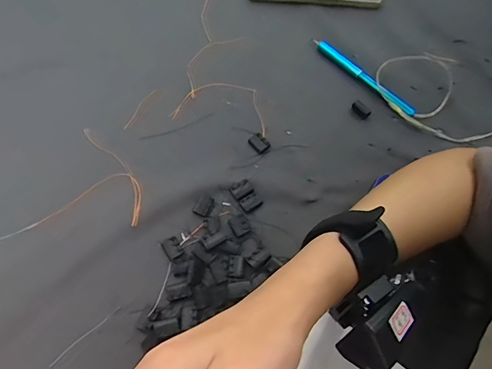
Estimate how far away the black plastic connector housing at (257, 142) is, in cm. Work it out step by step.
Endpoints: (251, 135), (266, 150)
True span ≈ 2.1 cm
Apparent span = √((266 - 251)² + (150 - 135)²) = 21 px
Focal length ≈ 420 px
Distance from the camera = focal length × true span / apparent span = 420 × 2.1 / 21 = 42.0 cm
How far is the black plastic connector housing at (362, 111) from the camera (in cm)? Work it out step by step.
Endpoints: (352, 102), (368, 116)
True span ≈ 2.2 cm
Apparent span = √((368 - 352)² + (116 - 102)²) = 21 px
Distance from the camera = focal length × true span / apparent span = 420 × 2.2 / 21 = 44.0 cm
